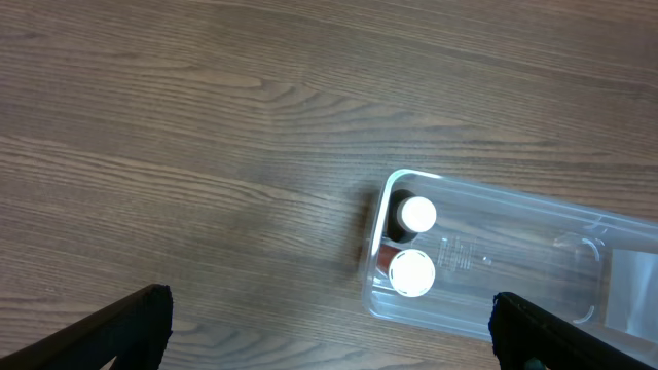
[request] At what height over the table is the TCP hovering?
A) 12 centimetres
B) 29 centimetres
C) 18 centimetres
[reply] B)
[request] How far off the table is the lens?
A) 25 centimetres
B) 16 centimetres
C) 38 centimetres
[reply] C)
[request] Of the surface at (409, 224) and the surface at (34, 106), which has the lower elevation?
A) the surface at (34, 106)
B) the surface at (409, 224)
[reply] A)
